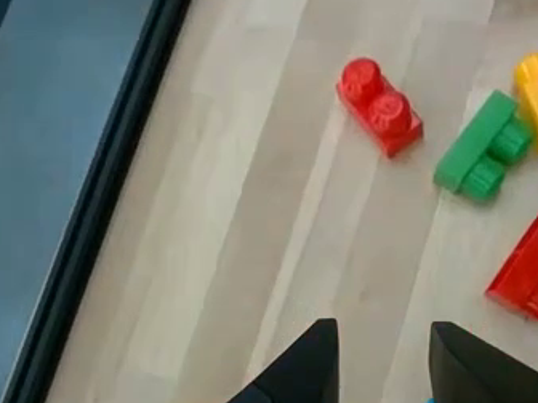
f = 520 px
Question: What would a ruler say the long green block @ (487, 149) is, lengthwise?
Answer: 6.1cm.

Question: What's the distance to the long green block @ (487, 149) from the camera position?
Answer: Depth: 33.4cm.

